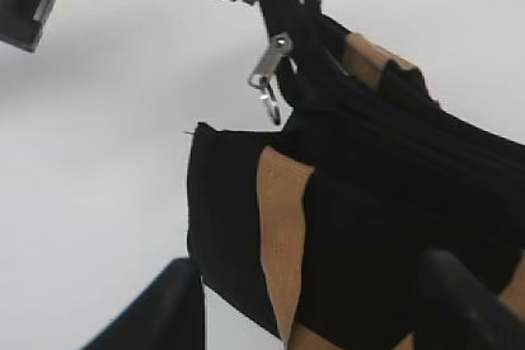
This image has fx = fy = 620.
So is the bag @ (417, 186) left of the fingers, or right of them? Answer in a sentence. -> The bag @ (417, 186) lies to the gripper's right.
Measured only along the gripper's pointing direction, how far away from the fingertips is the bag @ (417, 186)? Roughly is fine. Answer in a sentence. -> The approach depth from the fingertips to the bag @ (417, 186) is about 16cm.
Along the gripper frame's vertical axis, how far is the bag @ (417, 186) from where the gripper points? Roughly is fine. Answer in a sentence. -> The up/down offset of the bag @ (417, 186) from the tool axis, in the tool frame, is 5cm down.
